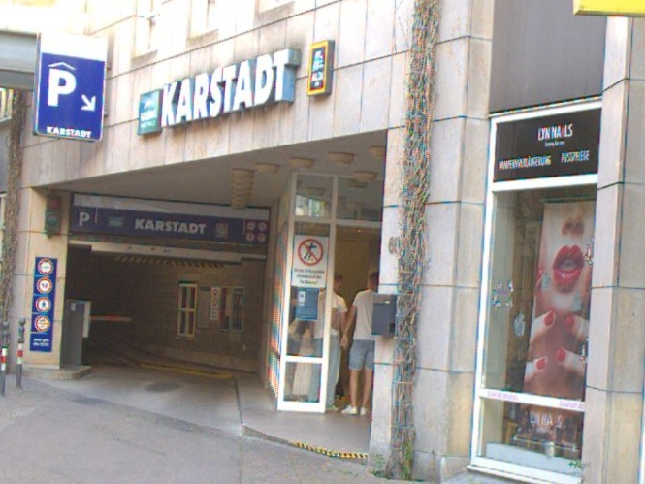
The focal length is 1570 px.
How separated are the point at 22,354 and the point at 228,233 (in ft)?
16.7

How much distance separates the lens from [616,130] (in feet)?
39.1

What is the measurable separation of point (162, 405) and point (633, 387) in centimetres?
1239

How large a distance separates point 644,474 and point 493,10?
4872mm

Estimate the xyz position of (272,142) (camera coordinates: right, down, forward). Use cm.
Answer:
(-58, -112, 1848)

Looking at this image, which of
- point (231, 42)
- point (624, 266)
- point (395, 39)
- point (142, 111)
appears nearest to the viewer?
point (624, 266)

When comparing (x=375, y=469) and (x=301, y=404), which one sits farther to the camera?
(x=301, y=404)

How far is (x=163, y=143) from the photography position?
72.4 feet

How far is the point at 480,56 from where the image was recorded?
1448 cm

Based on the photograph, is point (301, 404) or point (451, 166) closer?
point (451, 166)

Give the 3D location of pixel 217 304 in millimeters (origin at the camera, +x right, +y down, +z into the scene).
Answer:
(-2213, 1273, 33636)

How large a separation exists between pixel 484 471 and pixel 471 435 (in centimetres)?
42

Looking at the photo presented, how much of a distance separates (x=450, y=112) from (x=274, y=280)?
11921 mm

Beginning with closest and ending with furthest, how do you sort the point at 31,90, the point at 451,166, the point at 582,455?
the point at 582,455 → the point at 451,166 → the point at 31,90

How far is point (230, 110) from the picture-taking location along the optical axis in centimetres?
1936

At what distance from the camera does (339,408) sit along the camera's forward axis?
71.0ft

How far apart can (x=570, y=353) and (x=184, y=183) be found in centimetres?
1218

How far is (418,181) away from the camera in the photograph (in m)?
14.9

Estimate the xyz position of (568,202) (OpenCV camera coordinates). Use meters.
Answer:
(2.16, -0.34, 13.64)

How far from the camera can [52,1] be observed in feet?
91.4

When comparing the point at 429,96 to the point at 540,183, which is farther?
the point at 429,96

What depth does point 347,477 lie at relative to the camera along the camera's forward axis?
14.4m

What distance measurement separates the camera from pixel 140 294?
38.5 meters
